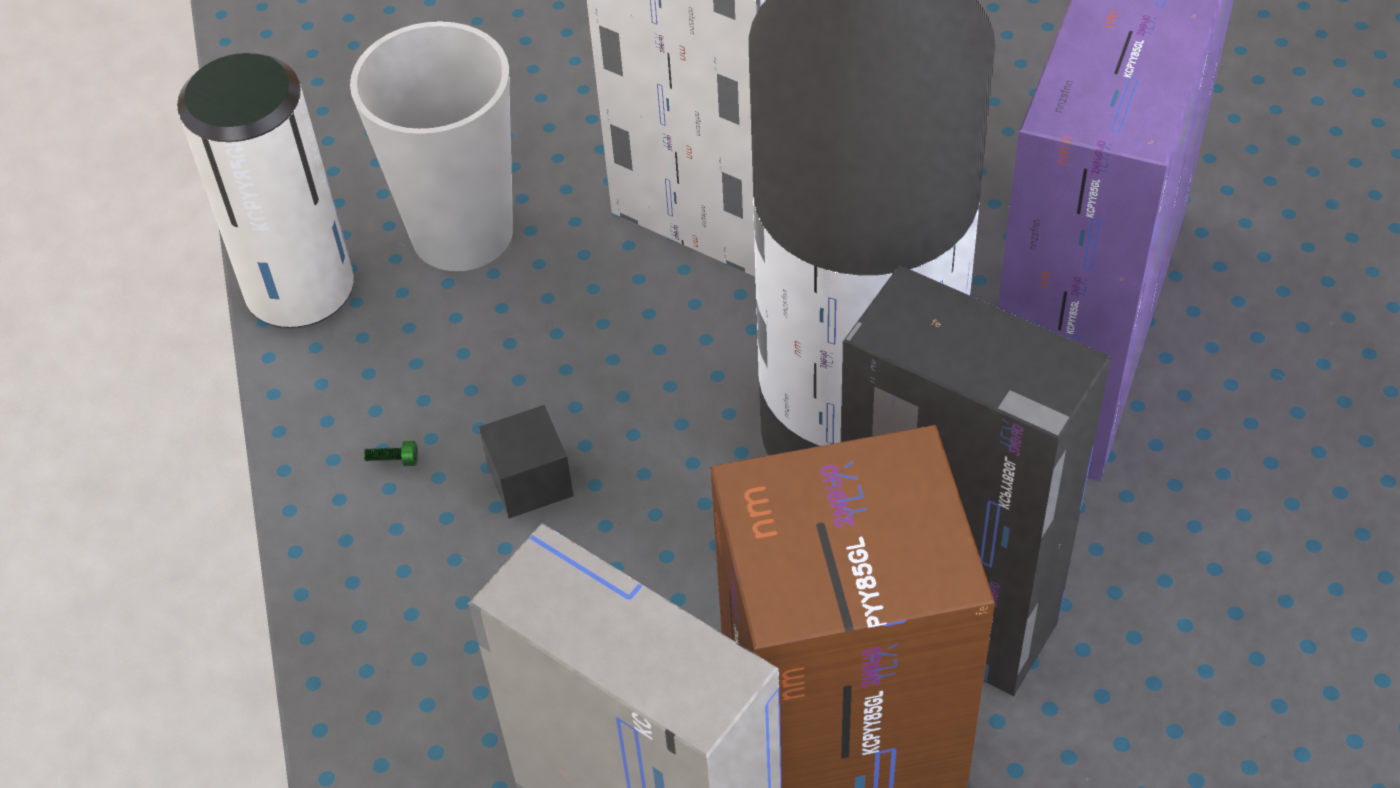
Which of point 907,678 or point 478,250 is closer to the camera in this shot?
point 907,678

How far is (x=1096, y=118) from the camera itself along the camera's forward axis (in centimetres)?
72.1

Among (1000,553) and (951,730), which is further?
(1000,553)

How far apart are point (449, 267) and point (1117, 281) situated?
1.121 feet

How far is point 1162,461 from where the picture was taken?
2.859ft

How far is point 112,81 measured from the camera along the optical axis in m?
2.10

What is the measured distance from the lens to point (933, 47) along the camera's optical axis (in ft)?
2.20

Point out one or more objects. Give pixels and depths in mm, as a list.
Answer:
- box (992, 434): 680 mm
- can (267, 187): 858 mm

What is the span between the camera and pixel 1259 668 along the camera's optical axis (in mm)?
808

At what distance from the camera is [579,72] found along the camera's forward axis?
103.5 cm

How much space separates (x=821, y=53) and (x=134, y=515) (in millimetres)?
1236

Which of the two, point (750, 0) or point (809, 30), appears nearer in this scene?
point (809, 30)

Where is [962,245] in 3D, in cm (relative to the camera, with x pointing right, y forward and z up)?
(10.0, 75.4, 5.7)

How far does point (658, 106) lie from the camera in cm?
89.0

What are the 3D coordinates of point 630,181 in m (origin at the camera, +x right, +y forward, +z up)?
(-0.033, 0.945, 0.102)

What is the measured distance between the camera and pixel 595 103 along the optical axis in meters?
1.02

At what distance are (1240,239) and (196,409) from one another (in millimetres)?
1145

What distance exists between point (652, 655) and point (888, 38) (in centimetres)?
22.2
